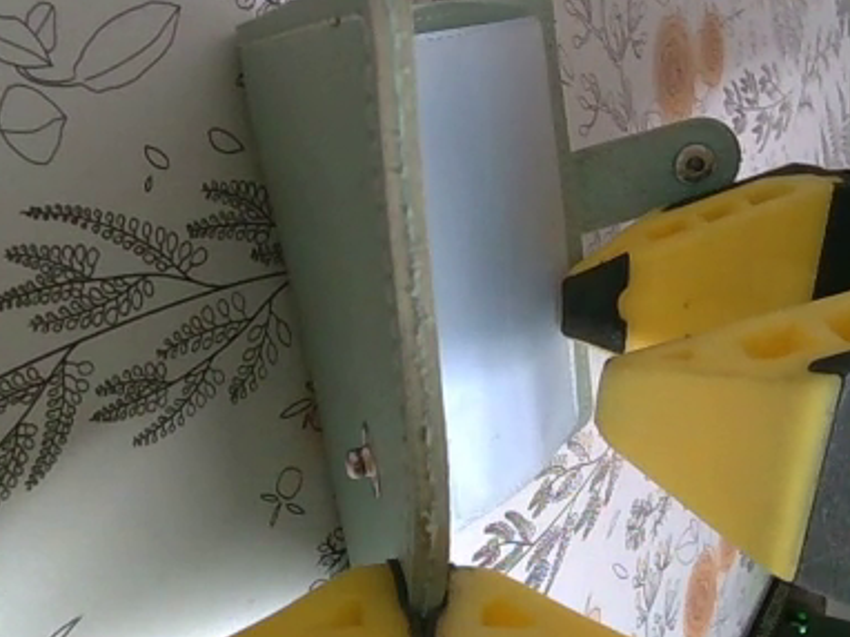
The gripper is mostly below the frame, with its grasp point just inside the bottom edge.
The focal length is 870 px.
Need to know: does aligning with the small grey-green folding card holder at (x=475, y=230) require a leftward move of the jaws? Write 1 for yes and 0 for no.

0

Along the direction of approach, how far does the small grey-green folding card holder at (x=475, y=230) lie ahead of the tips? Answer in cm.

7.5 cm.

